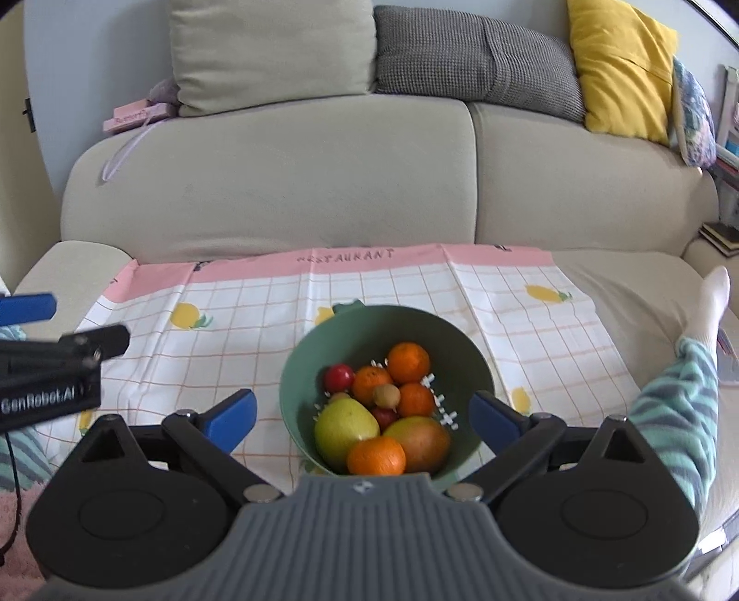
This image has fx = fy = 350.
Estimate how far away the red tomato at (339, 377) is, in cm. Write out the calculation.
Actual size: about 3.4 cm
Endpoints: (323, 381), (354, 375)
Size in the image = sqrt((354 - 323)^2 + (381 - 375)^2) = 32 px
Depth = focal length * actual size / size in the image = 350 * 3.4 / 32 = 37.2 cm
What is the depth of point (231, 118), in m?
0.570
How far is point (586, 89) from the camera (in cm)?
55.7
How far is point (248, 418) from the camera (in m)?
0.119
